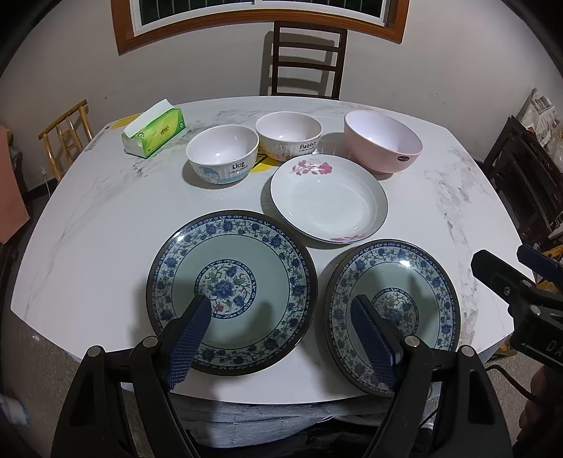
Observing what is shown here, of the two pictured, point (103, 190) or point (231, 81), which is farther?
point (231, 81)

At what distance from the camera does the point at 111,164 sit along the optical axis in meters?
0.382

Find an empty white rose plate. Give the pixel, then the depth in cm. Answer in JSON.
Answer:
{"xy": [329, 199], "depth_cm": 31.9}

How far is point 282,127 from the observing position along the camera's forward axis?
14.75 inches

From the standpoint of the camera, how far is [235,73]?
2.883 feet

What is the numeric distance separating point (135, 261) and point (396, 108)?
1527mm

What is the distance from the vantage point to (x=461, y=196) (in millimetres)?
357

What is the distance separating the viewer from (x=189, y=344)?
81 millimetres

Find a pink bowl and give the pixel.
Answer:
(383, 146)

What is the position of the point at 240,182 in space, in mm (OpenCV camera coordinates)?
(-64, -92, 338)

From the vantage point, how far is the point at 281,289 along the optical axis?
0.783 feet

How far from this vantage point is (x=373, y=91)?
3.222 feet

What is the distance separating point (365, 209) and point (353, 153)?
10.6cm

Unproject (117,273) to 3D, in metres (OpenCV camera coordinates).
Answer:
(-0.234, 0.049, 0.243)

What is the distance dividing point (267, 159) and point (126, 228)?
0.273 m

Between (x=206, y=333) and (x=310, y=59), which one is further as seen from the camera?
(x=310, y=59)

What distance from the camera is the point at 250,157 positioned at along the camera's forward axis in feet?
0.951

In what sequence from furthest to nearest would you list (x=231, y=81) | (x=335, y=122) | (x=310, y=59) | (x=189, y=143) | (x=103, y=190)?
(x=231, y=81) > (x=310, y=59) > (x=335, y=122) > (x=103, y=190) > (x=189, y=143)

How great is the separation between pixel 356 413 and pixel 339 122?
1.884 feet
